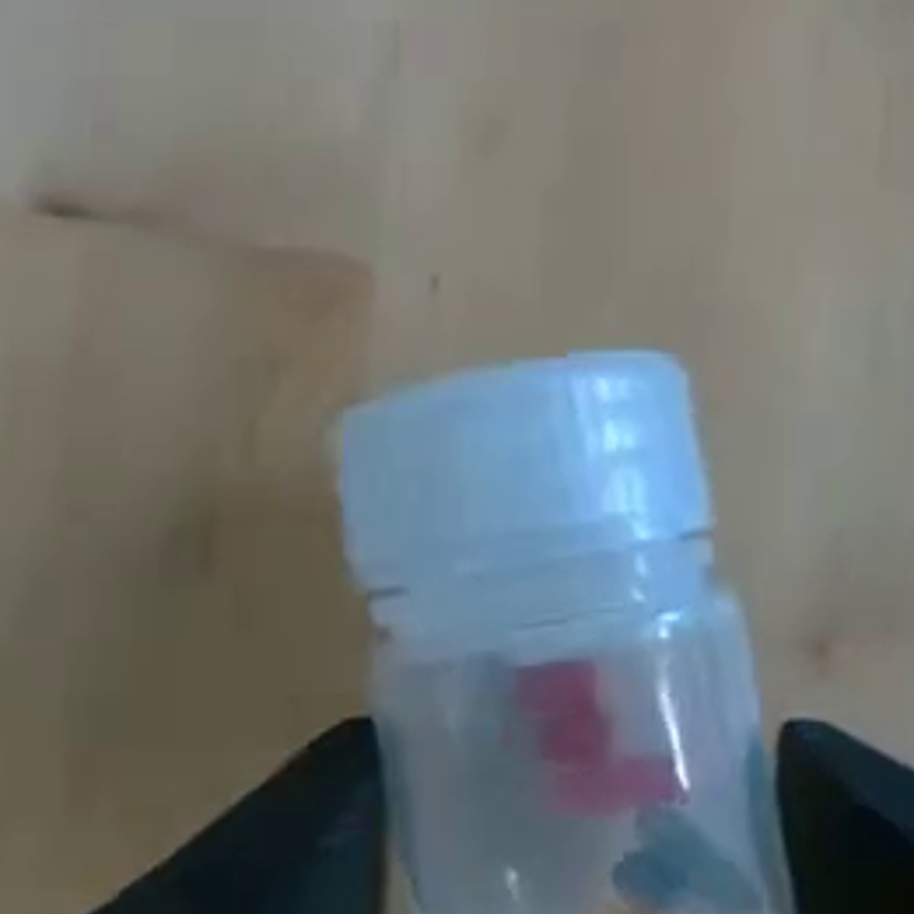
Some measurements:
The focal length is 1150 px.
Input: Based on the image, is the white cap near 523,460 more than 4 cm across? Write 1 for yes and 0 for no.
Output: 0
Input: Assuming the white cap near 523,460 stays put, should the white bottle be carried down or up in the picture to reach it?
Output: up
